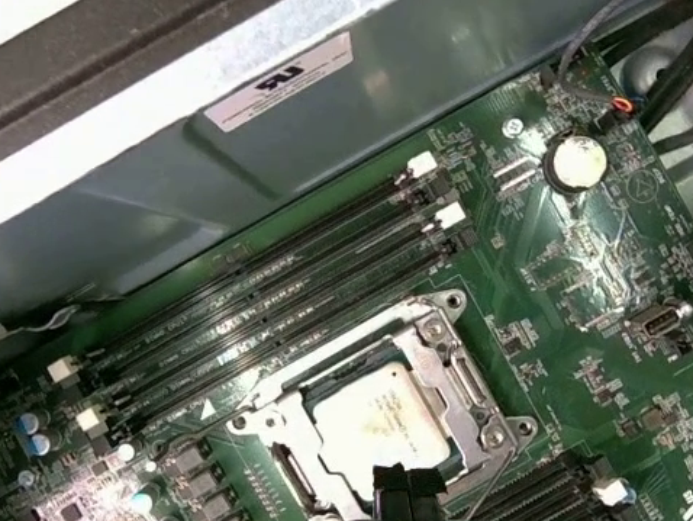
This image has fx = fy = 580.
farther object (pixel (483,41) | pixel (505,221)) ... Pixel (505,221)
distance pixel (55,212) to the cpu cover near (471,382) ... 0.15 m
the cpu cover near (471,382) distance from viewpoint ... 0.21 m
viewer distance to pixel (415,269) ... 0.21 m
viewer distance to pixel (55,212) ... 0.12 m
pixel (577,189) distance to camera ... 0.21 m
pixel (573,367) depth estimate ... 0.22 m
